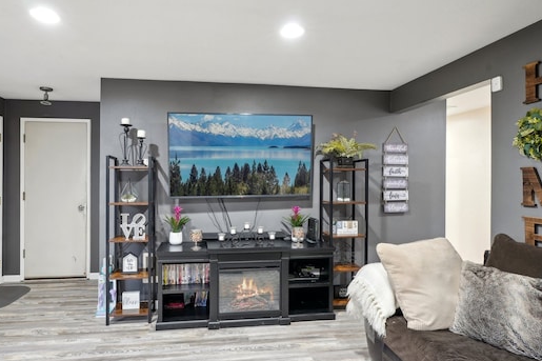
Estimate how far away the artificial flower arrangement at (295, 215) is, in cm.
339.8
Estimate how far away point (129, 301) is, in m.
3.217
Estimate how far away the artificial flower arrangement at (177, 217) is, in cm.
326.0
